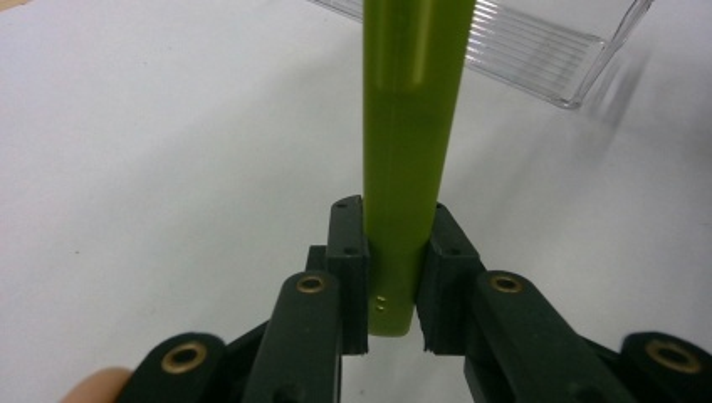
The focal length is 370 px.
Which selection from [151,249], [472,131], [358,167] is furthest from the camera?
[472,131]

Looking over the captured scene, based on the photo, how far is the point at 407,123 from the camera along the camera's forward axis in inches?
2.47

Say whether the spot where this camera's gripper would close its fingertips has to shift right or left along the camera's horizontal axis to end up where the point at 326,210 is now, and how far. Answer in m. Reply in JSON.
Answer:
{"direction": "left", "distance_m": 0.024}

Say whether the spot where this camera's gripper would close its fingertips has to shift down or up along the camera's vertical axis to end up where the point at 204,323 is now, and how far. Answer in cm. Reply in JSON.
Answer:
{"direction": "down", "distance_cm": 4.2}

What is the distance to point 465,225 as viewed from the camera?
18.1 cm

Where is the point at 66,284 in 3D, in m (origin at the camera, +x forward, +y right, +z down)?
(0.152, -0.122, 0.035)

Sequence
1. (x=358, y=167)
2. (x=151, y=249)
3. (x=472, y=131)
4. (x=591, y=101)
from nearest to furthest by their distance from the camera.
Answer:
(x=151, y=249)
(x=358, y=167)
(x=472, y=131)
(x=591, y=101)

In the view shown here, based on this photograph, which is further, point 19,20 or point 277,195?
point 19,20

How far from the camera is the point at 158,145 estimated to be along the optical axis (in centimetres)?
19.8

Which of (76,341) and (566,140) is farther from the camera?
(566,140)

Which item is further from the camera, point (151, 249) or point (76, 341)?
point (151, 249)

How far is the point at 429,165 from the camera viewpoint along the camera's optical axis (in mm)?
68

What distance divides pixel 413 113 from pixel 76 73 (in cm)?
25.7

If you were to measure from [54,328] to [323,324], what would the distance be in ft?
0.468

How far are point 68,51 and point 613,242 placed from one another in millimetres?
344

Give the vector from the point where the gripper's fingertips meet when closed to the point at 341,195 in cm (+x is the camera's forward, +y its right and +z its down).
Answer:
(7.3, -1.7, -1.0)

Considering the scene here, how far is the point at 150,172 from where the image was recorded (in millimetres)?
188

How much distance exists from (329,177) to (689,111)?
24.4cm

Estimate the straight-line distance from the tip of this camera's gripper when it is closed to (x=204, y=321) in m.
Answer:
0.089

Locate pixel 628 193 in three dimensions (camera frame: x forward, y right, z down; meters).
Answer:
(0.198, 0.150, -0.004)

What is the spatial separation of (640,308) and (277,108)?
8.33 inches

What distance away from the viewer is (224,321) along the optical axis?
0.148 m

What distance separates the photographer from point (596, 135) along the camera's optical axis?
0.733 ft

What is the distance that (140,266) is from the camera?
0.520 ft

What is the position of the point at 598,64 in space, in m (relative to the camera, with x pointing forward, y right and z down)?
(0.220, 0.147, -0.083)

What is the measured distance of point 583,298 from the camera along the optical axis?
0.163m

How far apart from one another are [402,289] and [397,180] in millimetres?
30
